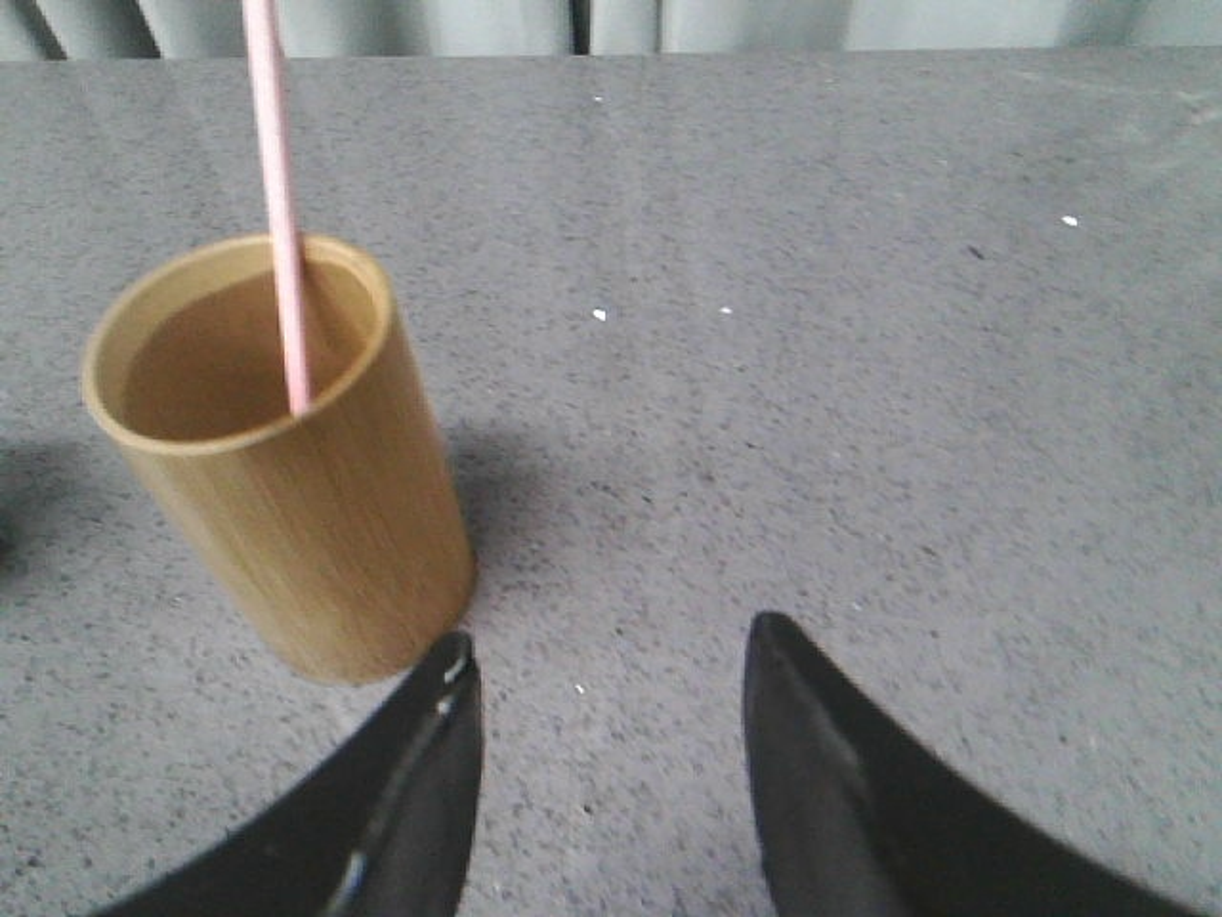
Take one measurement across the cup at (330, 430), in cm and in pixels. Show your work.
Real size ≈ 7.4 cm
Opposite edges: (188, 536), (416, 368)
Size in pixels = √((416 - 188)² + (536 - 368)²) = 283 px
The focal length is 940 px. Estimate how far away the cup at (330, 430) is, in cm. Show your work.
Depth = focal length × real size / size in pixels = 940 × 7.4 / 283 = 24.6 cm
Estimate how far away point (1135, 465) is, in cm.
36.1
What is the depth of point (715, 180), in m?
0.495
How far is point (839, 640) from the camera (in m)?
0.321
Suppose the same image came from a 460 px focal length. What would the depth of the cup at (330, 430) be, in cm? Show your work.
Depth = focal length × real size / size in pixels = 460 × 7.4 / 283 = 12.0 cm
